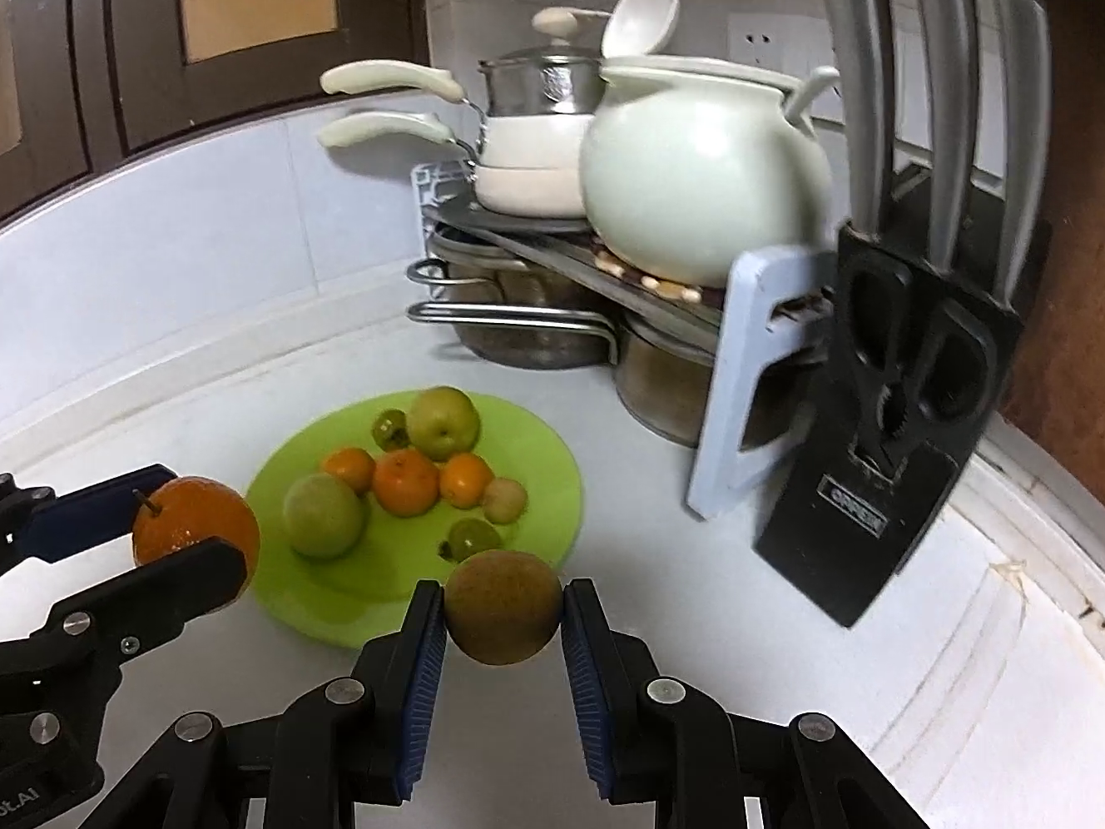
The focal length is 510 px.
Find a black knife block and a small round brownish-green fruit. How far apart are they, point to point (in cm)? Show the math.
Black knife block: pixel (844, 523), depth ≈ 22.1 cm
Small round brownish-green fruit: pixel (502, 598), depth ≈ 10.9 cm
Offset across the image ≈ 17.7 cm
Depth offset = 22.1 - 10.9 = 11.2 cm
Distance = √(offset across the image² + depth offset²) = √(17.7² + 11.2²) = 20.9 cm
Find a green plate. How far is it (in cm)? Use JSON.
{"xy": [350, 598], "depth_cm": 26.6}
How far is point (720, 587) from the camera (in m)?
0.270
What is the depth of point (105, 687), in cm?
7.8
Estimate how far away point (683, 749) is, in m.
0.062
